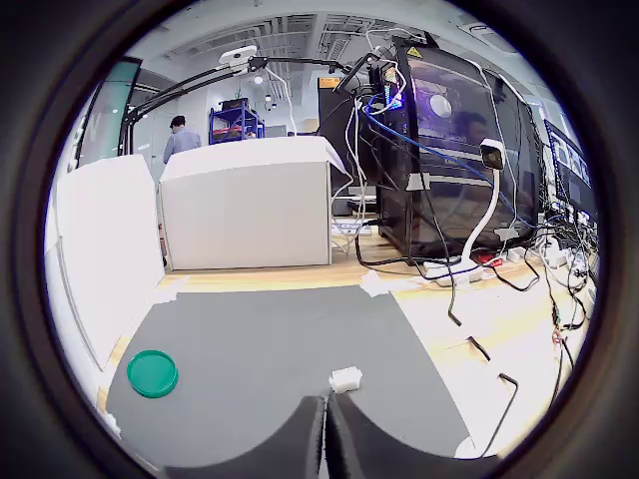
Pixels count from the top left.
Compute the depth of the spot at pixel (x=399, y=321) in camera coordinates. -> 344 millimetres
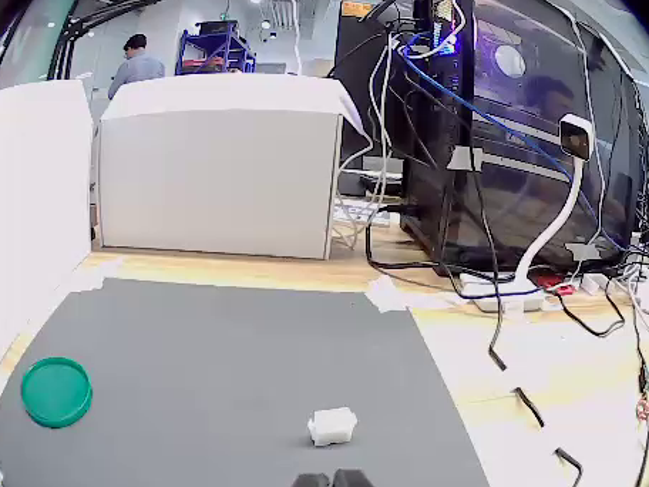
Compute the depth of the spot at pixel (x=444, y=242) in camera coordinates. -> 506 millimetres
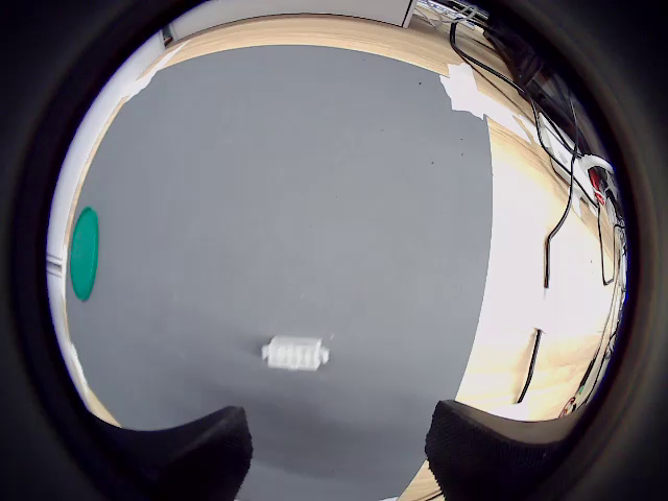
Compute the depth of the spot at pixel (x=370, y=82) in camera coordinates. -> 172 millimetres
